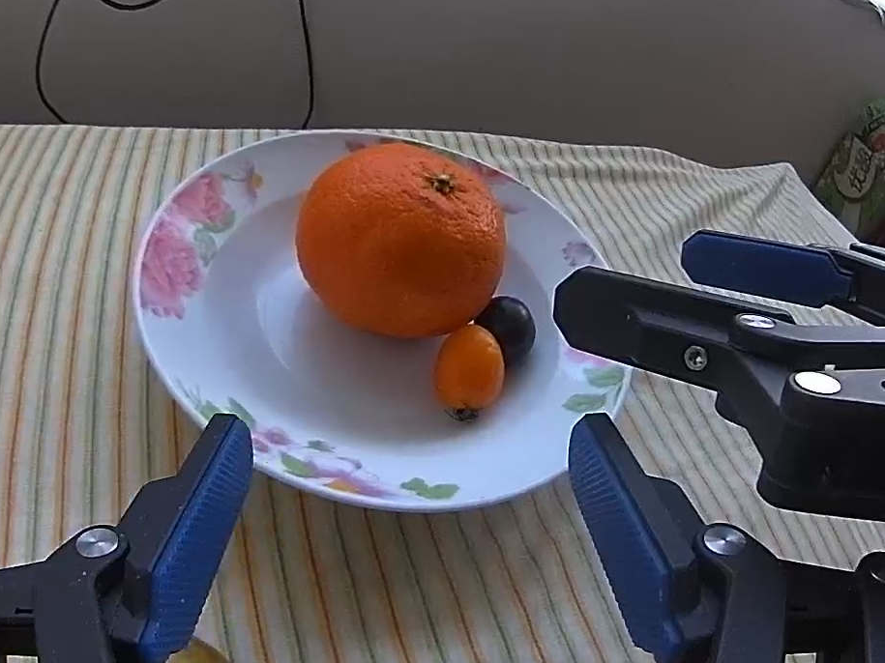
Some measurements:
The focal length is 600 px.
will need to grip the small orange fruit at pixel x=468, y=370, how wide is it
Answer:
I'd put it at 2.7 cm.
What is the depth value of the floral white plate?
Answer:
It's about 19.1 cm away.
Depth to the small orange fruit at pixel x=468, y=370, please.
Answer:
Roughly 19.3 cm.
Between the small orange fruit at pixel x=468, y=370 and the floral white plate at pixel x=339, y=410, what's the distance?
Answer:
Approximately 4.4 cm.
